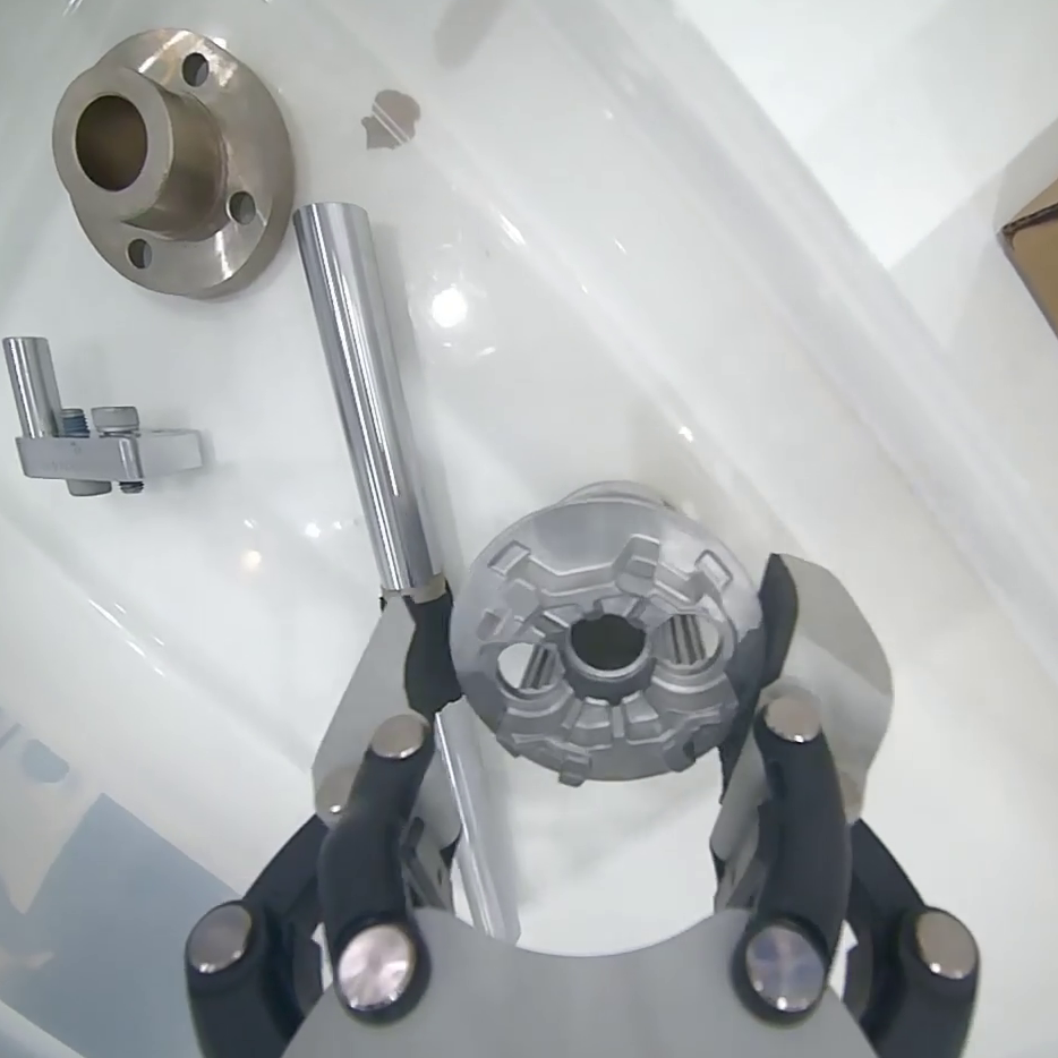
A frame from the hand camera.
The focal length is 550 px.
How wide is the round grey metal hub seen at (605,625) where the fingers would close on it in centimetres? Format: JSON
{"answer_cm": 5.9}
